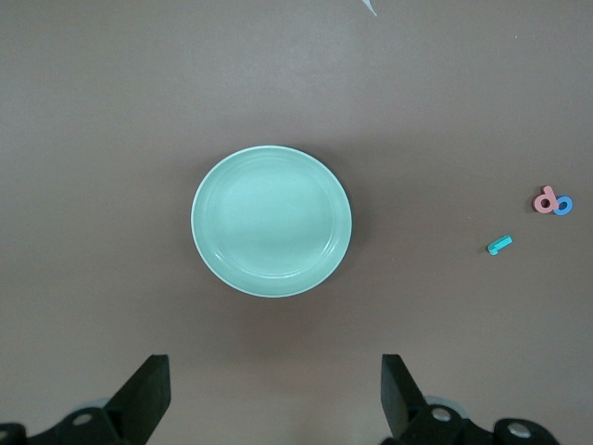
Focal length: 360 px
Input: Can you tell how far the green plate at (272, 217) is from the camera?
A: 25.0 cm
B: 84.6 cm
C: 13.6 cm
D: 45.9 cm
Output: D
Input: the green plate at (272, 217), width
A: 75.7 cm
B: 30.7 cm
C: 48.2 cm
D: 19.5 cm
Output: D
